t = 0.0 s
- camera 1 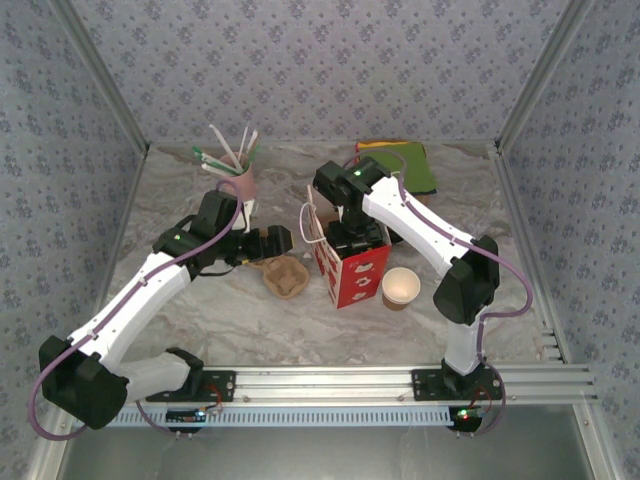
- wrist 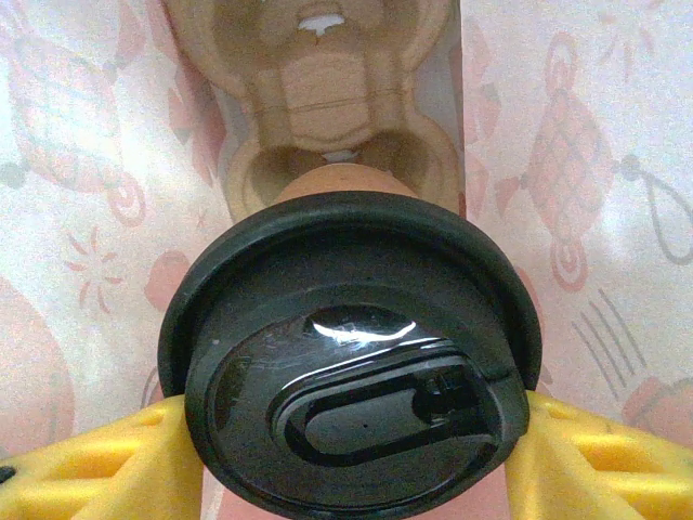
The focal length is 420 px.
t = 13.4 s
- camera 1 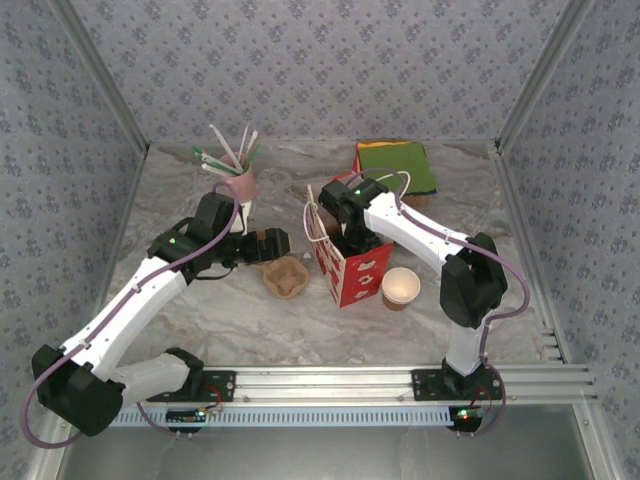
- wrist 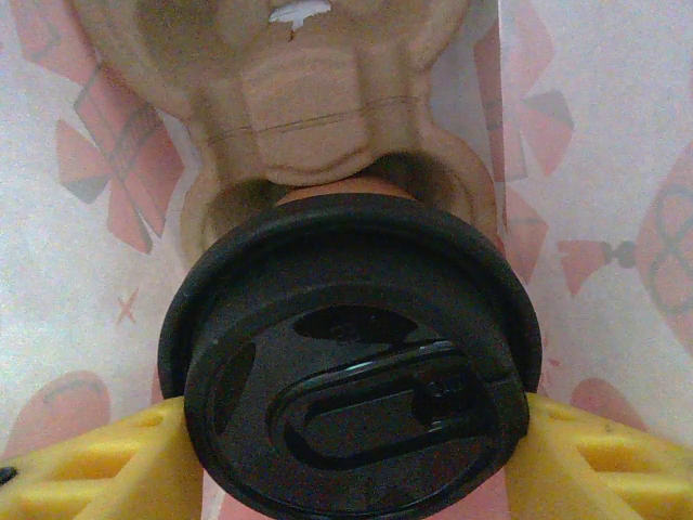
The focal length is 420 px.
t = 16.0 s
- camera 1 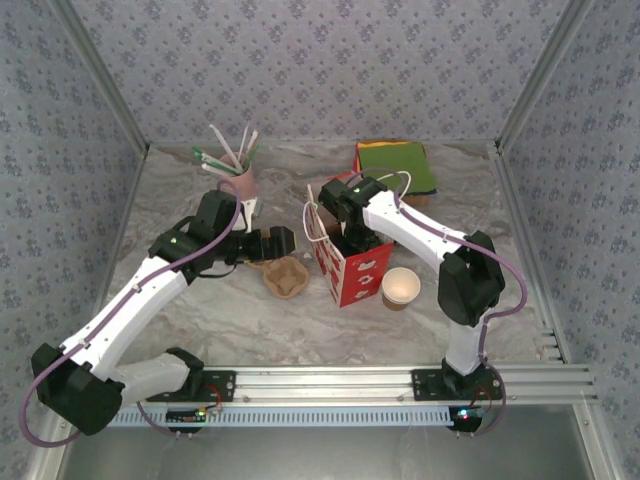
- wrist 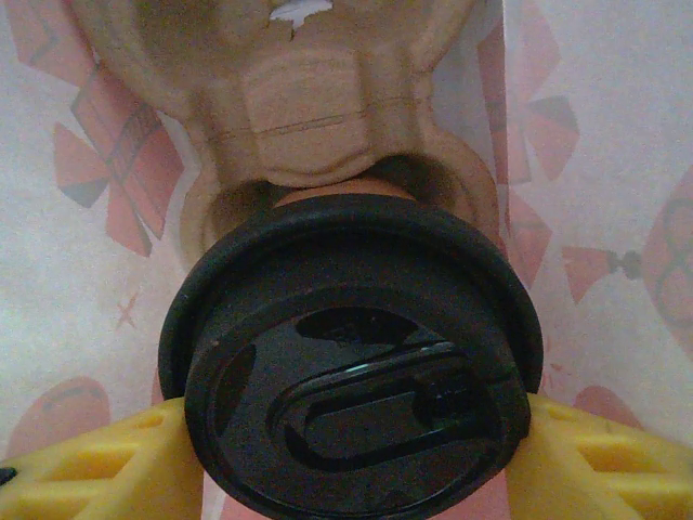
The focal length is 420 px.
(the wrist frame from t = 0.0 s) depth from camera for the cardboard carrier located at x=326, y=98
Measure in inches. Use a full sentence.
From where the picture was taken, the cardboard carrier located at x=326, y=98 is about 7.1 inches away.
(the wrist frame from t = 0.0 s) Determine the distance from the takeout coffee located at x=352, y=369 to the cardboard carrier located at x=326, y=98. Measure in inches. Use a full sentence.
A string stretched from the takeout coffee located at x=352, y=369 to the cardboard carrier located at x=326, y=98 would measure 5.3 inches.
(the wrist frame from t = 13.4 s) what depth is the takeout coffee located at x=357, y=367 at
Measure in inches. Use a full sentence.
The depth at the takeout coffee located at x=357, y=367 is 3.0 inches.
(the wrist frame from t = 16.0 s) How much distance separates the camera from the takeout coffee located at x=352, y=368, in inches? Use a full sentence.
The range from the camera to the takeout coffee located at x=352, y=368 is 3.0 inches.
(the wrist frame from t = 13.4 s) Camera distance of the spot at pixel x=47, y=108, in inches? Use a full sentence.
The spot at pixel x=47, y=108 lies at roughly 3.8 inches from the camera.
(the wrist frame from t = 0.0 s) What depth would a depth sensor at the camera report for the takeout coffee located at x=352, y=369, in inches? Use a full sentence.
The takeout coffee located at x=352, y=369 sits 3.0 inches from the camera.
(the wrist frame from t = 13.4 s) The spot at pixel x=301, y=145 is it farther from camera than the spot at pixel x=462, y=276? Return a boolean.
True
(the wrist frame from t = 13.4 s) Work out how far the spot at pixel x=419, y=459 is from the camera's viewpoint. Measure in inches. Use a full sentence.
The spot at pixel x=419, y=459 is at a depth of 3.4 inches.
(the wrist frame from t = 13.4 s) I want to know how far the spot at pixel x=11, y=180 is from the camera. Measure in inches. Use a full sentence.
The depth at the spot at pixel x=11, y=180 is 3.4 inches.
